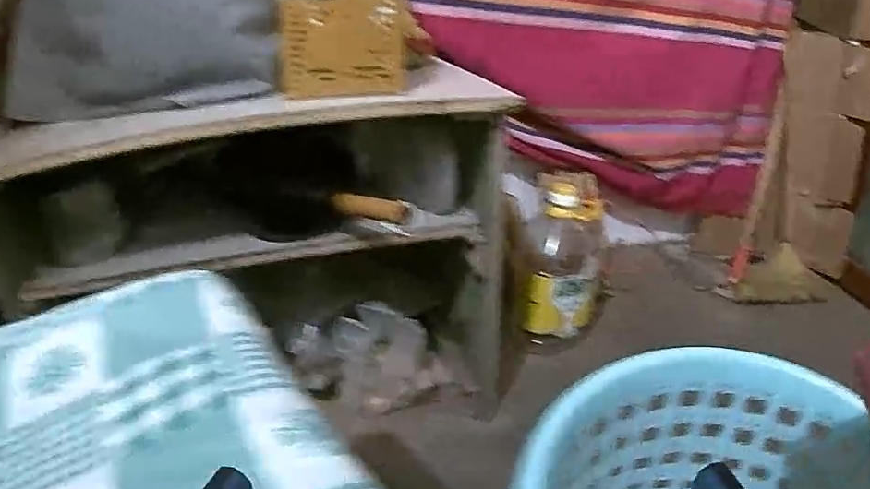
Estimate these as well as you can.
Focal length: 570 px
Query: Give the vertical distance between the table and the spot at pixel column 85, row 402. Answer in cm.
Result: approximately 0.0 centimeters
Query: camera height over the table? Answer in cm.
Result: approximately 21.2 centimeters
